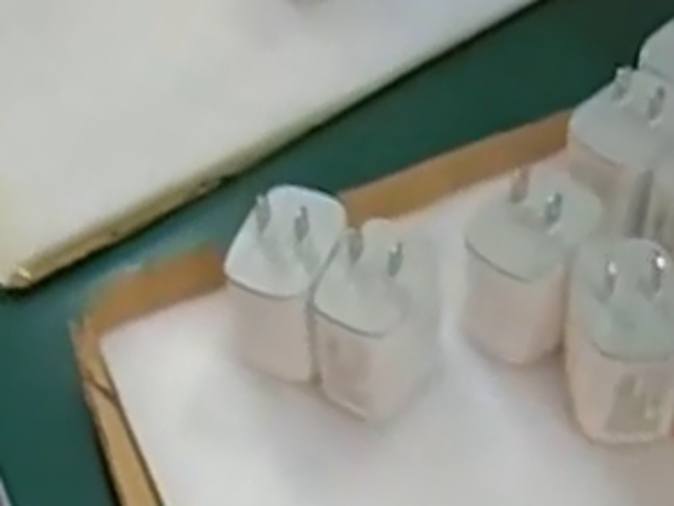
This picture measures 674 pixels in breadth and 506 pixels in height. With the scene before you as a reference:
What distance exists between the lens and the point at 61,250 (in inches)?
18.41

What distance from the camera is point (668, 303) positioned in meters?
0.386

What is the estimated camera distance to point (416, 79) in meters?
0.532

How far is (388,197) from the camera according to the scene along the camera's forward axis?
46.3 cm

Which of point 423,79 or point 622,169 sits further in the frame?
point 423,79

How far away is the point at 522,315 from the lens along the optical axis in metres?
0.427

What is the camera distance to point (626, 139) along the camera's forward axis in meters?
0.422

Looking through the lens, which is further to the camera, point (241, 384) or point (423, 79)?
point (423, 79)

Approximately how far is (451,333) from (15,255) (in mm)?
155

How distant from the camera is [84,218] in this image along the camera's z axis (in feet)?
1.537

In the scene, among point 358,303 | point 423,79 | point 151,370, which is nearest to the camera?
point 358,303

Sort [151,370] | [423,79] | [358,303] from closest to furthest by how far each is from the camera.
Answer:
[358,303] → [151,370] → [423,79]

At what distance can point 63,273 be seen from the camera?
18.55 inches

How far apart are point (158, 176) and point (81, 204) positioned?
3.0 centimetres

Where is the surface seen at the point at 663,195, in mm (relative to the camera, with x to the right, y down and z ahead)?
(99, -18, 414)

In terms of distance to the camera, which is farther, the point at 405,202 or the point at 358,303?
the point at 405,202

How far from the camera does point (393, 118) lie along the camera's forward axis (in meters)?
0.532

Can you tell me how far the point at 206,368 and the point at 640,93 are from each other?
164 mm

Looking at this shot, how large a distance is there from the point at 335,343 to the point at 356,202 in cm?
7.6

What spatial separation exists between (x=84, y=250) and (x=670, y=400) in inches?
8.13

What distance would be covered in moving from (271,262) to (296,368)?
43 mm

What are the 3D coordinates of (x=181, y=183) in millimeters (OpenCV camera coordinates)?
(-57, -25, 486)

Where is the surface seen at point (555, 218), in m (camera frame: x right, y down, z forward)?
(0.063, -0.010, 0.395)
